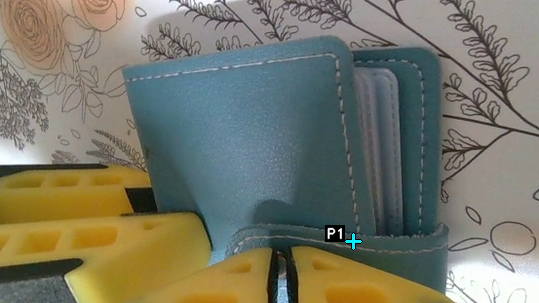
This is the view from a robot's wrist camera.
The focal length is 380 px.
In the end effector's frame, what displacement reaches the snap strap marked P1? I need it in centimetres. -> right by 1.6, up by 1.0, back by 0.3
